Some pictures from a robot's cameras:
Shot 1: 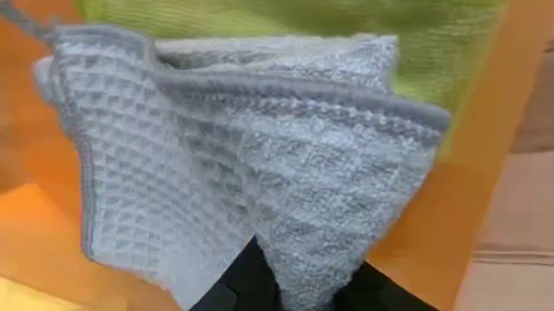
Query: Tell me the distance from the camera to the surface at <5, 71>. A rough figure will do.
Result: Approx. 9 inches.
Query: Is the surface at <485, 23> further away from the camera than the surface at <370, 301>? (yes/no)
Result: Yes.
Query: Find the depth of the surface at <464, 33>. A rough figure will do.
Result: Approx. 5 inches.
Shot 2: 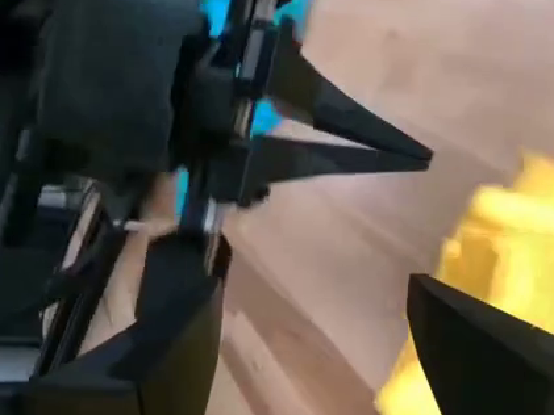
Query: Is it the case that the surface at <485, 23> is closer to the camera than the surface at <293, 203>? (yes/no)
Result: Yes.
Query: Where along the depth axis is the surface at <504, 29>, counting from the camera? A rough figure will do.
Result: Approx. 9 inches.
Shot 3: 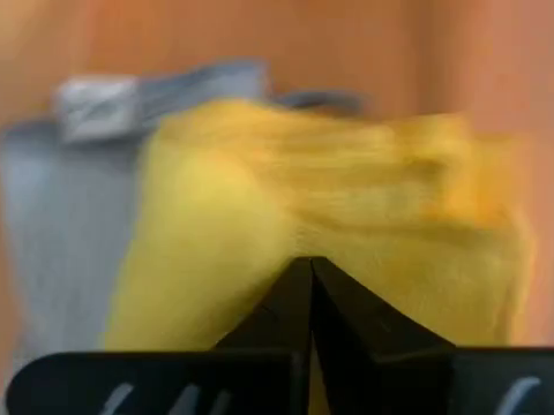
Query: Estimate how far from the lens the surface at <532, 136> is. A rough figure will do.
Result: Approx. 5 inches.
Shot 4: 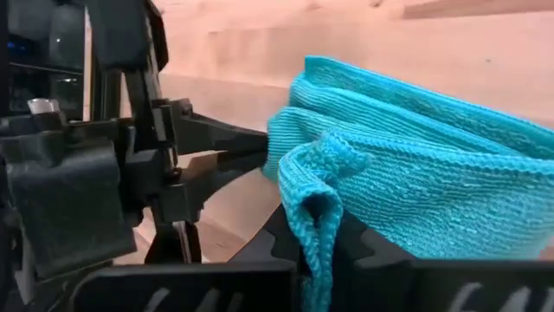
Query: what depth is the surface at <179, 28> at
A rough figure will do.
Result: Approx. 12 inches.
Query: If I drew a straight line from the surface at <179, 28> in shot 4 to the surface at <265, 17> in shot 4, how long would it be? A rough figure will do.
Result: Approx. 5 inches.
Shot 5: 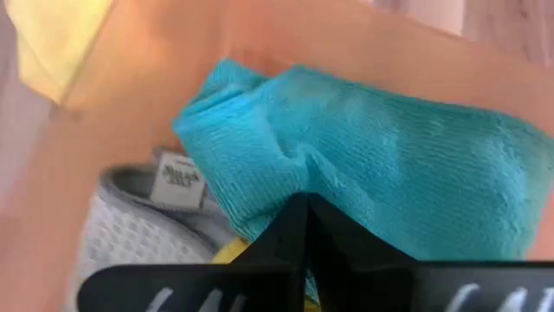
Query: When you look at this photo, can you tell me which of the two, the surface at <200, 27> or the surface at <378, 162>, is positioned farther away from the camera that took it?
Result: The surface at <200, 27>.
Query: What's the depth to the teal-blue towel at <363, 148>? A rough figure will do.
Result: Approx. 4 inches.
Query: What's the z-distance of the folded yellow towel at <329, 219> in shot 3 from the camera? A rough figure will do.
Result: Approx. 5 inches.
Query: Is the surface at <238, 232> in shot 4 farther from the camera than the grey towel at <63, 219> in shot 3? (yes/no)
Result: Yes.
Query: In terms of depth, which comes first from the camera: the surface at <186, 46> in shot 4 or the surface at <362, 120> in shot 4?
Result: The surface at <362, 120> in shot 4.
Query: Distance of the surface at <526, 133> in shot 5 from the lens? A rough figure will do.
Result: Approx. 4 inches.
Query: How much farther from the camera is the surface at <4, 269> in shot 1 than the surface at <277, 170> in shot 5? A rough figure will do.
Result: 4 inches.
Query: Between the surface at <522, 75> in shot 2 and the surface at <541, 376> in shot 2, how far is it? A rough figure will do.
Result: Approx. 8 inches.
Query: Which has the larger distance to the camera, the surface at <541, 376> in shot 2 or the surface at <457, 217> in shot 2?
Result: The surface at <457, 217> in shot 2.
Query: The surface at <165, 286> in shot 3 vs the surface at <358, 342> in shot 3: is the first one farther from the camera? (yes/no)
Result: Yes.
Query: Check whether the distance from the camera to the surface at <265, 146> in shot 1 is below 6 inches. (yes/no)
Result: Yes.
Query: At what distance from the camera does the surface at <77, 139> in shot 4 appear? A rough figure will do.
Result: Approx. 6 inches.
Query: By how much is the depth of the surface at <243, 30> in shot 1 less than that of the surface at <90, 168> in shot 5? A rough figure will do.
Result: 1 inch.
